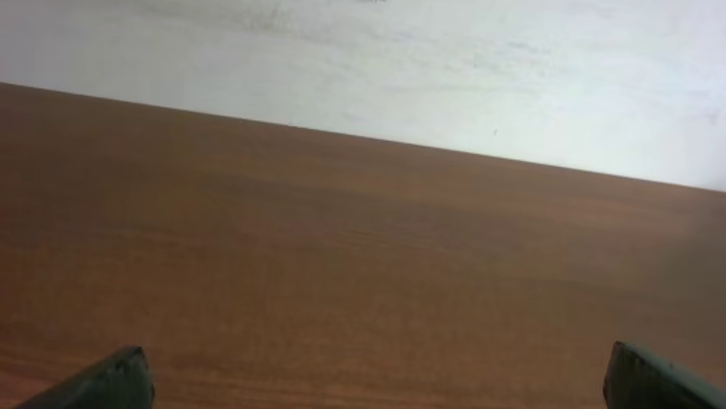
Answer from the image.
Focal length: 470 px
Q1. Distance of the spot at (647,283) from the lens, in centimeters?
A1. About 42.2 centimeters from the camera.

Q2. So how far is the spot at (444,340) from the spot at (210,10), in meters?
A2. Best guess: 0.460 meters.

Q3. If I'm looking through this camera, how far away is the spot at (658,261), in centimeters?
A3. It's roughly 45.6 centimeters from the lens.

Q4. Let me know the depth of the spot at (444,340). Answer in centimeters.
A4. 33.5 centimeters or so.

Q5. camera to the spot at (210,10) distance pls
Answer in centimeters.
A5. Looks like 55.8 centimeters.

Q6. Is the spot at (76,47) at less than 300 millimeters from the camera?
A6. No

